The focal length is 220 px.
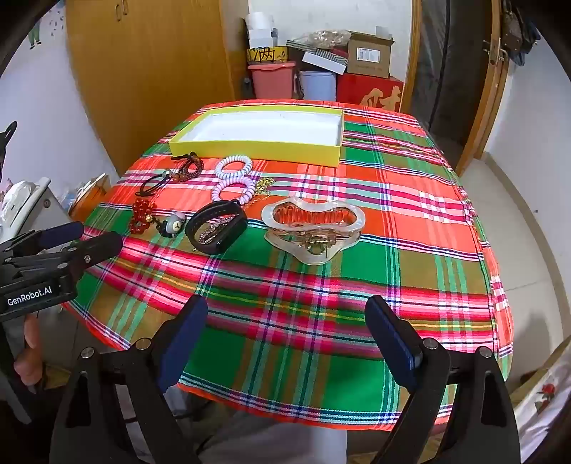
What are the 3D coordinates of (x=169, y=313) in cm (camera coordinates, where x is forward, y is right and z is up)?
(16.6, -10.0, -6.4)

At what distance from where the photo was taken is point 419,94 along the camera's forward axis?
1.24 meters

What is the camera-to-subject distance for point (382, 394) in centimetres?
11.6

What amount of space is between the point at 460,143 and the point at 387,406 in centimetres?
230.3

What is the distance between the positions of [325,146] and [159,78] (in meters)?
0.85

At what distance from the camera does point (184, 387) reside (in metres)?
0.13

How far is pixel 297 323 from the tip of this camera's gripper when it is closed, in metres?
0.04

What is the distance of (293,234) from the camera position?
7.20 inches

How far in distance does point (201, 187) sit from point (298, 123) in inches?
8.71

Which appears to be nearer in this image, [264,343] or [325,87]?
[264,343]

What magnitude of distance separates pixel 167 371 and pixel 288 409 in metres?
0.10

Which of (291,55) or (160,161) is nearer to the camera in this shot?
(160,161)

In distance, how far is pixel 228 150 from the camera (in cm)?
29.2

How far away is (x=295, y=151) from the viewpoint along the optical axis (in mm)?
270

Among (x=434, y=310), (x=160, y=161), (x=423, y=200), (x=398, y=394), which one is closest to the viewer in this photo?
(x=398, y=394)

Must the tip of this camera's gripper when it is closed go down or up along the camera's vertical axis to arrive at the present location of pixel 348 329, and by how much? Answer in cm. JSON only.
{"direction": "down", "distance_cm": 3.1}

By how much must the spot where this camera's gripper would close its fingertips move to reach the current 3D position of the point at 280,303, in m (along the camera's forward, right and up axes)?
(0.039, -0.004, -0.013)

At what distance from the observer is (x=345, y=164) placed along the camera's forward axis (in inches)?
11.06

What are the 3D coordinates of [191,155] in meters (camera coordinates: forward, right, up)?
(0.297, -0.141, 0.130)

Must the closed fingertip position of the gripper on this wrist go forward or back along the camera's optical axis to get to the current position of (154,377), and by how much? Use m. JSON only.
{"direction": "back", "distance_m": 0.075}

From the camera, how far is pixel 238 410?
12.7cm

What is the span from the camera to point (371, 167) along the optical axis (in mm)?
273

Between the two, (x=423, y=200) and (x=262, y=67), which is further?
(x=262, y=67)

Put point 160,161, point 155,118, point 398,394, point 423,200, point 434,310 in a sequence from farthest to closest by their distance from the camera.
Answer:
1. point 155,118
2. point 160,161
3. point 423,200
4. point 434,310
5. point 398,394

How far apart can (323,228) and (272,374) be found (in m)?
0.12

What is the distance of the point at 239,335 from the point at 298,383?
0.06 meters

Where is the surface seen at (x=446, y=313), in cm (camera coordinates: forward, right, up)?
(14.7, 14.3, -6.4)
